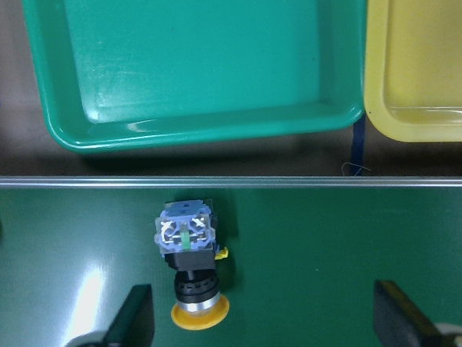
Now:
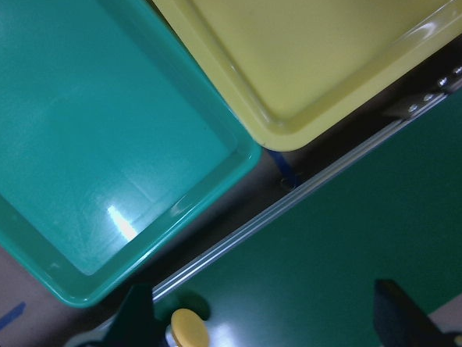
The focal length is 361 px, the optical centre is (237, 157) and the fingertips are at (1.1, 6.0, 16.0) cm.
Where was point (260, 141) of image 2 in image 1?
[367, 108]
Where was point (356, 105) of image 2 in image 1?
out of view
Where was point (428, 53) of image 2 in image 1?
out of view
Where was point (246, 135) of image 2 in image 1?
[355, 93]
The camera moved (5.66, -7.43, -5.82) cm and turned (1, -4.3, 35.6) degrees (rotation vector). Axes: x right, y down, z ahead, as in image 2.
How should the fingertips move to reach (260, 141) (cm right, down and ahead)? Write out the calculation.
Match in image 1: (367, 108)
Lens distortion: small
Corrected for the turn = (367, 108) rotated by (-1, 4.3, -35.6) degrees = (343, 37)
Parallax in y = 37 - 141 = -104 px
Pixels from centre = 37 - 157 = -120 px
Depth = (focal length * move down - pixels from centre * move ahead) / parallax = (361 * (-7.43) - (-120) * (-5.82)) / (-104) = (-2682.23 - 698.4) / (-104) = -3380.63 / (-104) = 32.5 cm
Right of the camera = (x - centre x) * depth / focal length = (260 - 237) * 32.5 / 361 = 2.1 cm
Down from the camera = (y - centre y) * depth / focal length = (141 - 157) * 32.5 / 361 = -1.4 cm
From the fingertips = (right, down, depth) - fingertips = (2.1, -1.4, 32.5) - (1.1, 6.0, 16.0) = (1.0, -7.4, 16.5) cm
Is that point where the fingertips would close? no
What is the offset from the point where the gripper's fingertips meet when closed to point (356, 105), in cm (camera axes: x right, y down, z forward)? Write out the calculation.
Match in image 1: out of view, so can't triangulate
Depth: about 31.7 cm
Right of the camera = (x - centre x) * depth / focal length = (356 - 237) * 31.7 / 361 = 10.4 cm
Down from the camera = (y - centre y) * depth / focal length = (105 - 157) * 31.7 / 361 = -4.6 cm
From the fingertips = (right, down, depth) - fingertips = (10.4, -4.6, 31.7) - (1.1, 6.0, 16.0) = (9.3, -10.6, 15.7) cm
Is that point where the fingertips would close? no
